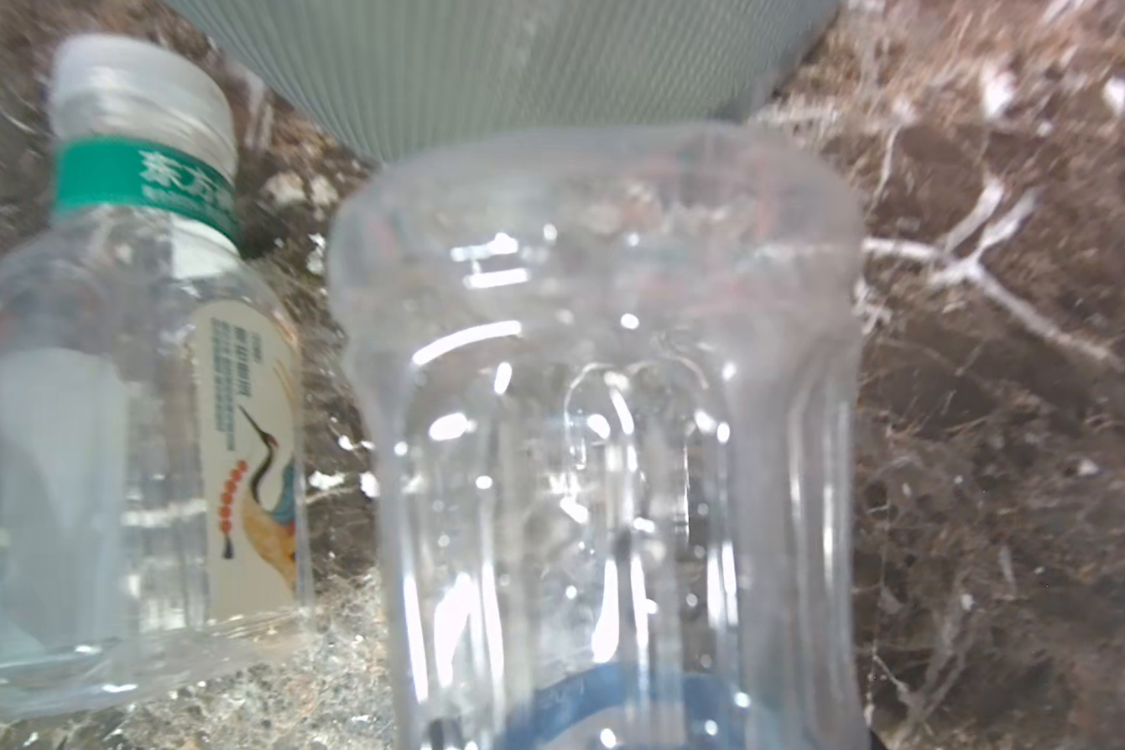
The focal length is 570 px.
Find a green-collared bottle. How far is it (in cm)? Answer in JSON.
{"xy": [131, 585], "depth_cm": 12.2}
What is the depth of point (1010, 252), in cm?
15.5
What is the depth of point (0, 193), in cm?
21.1
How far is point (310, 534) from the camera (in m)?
0.178
